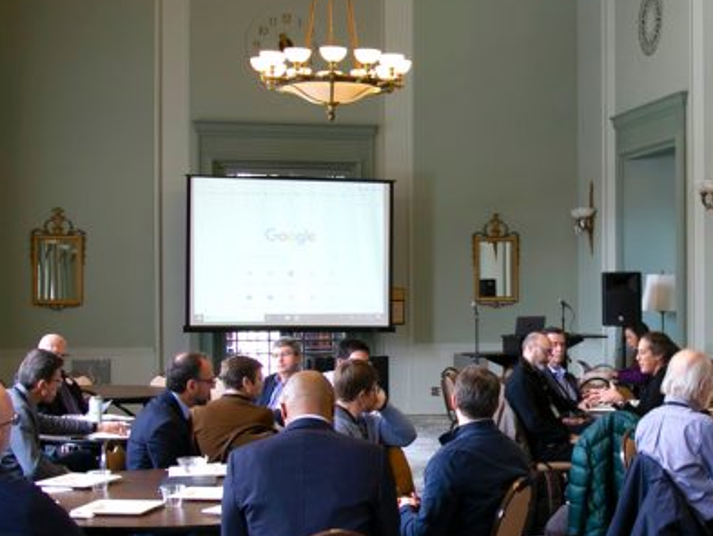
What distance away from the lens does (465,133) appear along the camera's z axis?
1486 centimetres

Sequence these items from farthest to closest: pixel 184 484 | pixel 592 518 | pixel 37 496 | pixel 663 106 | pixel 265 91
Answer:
pixel 265 91
pixel 663 106
pixel 592 518
pixel 184 484
pixel 37 496

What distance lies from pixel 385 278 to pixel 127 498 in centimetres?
954

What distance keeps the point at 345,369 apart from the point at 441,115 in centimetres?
942

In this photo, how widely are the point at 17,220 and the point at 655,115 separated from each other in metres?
7.14

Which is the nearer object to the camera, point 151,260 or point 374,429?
point 374,429

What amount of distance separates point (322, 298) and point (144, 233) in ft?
7.09

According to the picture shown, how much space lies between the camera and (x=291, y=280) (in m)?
14.1

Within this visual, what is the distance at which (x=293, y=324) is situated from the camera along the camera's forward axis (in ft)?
46.4

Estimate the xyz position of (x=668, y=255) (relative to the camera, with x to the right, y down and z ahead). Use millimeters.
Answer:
(3442, -146, 13193)

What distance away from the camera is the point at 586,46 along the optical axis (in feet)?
48.3

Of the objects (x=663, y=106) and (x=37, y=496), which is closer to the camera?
(x=37, y=496)

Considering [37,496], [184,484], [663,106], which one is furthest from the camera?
[663,106]

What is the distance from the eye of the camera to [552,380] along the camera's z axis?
8111mm

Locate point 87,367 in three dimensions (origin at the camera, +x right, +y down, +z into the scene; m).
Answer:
(-2.97, 1.14, 14.16)

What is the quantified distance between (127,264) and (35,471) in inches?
332

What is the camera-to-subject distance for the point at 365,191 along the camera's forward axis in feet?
47.1

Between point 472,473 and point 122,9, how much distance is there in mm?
11224

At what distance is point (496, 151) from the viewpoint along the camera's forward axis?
587 inches

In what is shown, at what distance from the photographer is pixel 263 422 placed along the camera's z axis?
583cm

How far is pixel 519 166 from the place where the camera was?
1491cm

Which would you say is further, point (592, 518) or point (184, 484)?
point (592, 518)

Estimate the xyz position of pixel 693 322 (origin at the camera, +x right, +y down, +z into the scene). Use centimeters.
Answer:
(325, 52, 1146)
